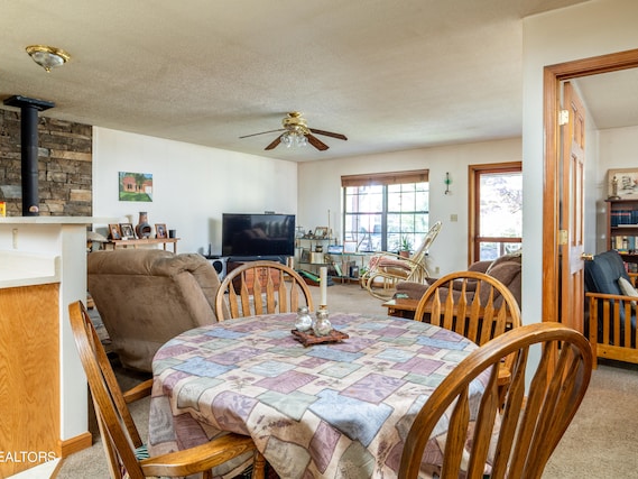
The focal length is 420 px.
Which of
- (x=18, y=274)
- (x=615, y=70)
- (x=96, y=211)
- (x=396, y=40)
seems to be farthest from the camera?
(x=96, y=211)

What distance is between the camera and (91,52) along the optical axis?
311 centimetres

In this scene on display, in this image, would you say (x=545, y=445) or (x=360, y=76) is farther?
(x=360, y=76)

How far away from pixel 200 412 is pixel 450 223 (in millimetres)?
6174

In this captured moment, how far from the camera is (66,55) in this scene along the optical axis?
315cm

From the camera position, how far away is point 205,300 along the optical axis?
8.28ft

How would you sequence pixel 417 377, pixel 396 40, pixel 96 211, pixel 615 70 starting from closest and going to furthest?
pixel 417 377
pixel 615 70
pixel 396 40
pixel 96 211

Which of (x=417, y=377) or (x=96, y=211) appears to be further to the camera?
(x=96, y=211)

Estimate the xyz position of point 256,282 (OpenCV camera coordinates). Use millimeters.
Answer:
(-308, 209, 2069)

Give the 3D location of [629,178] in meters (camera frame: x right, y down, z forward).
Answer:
(3.70, -0.72, 5.09)

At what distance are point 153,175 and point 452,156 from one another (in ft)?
14.8

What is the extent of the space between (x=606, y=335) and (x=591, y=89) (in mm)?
2189

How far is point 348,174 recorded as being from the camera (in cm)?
777

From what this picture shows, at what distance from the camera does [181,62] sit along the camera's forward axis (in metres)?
3.30

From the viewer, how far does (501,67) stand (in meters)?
3.41

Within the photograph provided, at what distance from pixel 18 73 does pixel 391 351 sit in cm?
397

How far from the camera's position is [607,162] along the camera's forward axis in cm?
540

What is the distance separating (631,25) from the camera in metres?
2.23

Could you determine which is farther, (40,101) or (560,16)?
(40,101)

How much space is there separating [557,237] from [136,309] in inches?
102

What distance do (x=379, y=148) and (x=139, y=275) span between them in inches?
202

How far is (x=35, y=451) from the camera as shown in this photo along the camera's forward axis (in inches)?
75.0

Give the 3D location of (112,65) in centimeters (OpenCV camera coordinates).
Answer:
(-165, -139, 337)
